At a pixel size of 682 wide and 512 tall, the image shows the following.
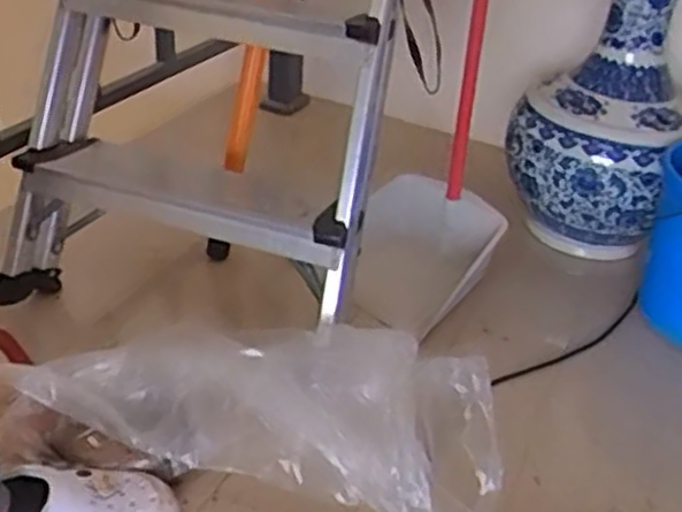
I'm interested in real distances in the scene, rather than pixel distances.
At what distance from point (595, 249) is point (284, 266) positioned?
49.5 centimetres

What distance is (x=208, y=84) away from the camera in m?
1.21

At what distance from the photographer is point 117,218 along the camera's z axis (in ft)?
3.72

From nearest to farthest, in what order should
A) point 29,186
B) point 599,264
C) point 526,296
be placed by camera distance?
point 29,186, point 599,264, point 526,296

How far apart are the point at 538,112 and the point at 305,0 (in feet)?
2.00

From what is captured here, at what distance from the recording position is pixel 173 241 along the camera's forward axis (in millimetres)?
1271

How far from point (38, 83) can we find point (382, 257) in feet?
1.87

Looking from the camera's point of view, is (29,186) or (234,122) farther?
(234,122)

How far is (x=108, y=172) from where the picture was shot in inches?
45.05

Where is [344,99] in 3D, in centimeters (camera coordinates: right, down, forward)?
(0.8, -33.8, 172.8)

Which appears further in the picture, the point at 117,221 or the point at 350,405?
the point at 117,221

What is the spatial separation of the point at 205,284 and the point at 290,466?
0.55 m

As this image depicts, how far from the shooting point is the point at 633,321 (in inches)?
44.46

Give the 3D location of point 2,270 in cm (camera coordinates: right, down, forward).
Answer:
(-45.5, 2.0, 110.1)

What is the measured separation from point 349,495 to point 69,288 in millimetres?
633

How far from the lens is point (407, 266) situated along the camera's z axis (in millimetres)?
1263

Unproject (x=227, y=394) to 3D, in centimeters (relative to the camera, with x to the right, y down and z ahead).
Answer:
(-12.5, 15.2, 89.2)

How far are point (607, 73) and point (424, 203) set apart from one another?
35.9 cm

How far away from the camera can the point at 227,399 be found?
89.2cm

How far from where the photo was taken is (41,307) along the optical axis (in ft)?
3.97

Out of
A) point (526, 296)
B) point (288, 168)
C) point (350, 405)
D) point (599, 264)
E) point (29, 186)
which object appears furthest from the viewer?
point (288, 168)

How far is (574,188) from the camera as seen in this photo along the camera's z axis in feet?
3.94
